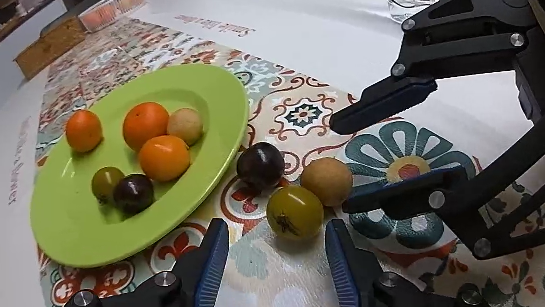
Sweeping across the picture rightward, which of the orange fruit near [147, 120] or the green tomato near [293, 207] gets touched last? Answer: the green tomato
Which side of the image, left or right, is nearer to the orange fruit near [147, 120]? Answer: left
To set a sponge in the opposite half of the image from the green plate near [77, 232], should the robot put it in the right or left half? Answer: right
